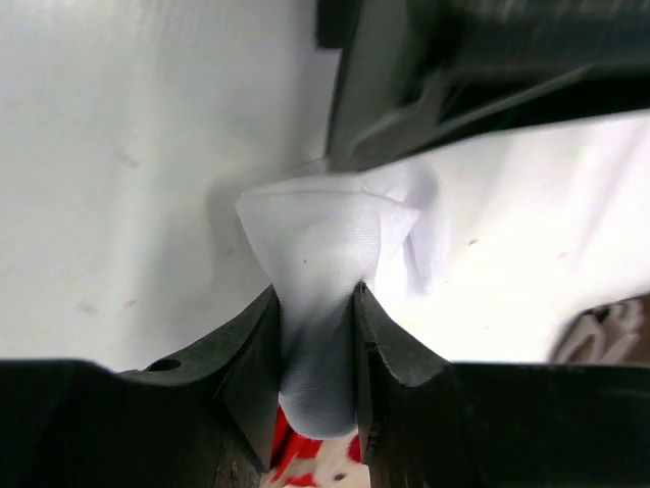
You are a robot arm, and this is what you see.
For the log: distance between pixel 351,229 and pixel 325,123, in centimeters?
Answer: I get 5.7cm.
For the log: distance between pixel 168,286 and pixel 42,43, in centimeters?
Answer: I get 9.0cm.
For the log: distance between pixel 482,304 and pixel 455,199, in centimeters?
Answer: I get 7.3cm.
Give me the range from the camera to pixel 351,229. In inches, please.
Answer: Close to 4.9in.
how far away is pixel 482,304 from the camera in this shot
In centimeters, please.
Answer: About 23.4cm from the camera.
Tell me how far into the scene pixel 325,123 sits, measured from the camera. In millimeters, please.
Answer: That's 160mm.
